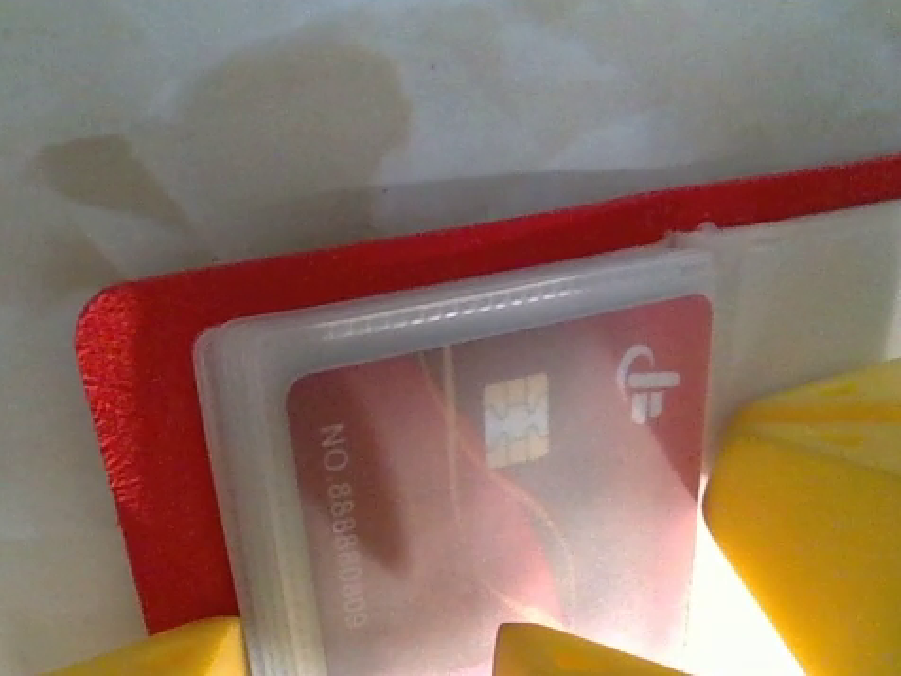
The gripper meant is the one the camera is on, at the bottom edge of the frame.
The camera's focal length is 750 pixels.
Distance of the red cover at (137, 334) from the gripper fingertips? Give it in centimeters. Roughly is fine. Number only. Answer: 5
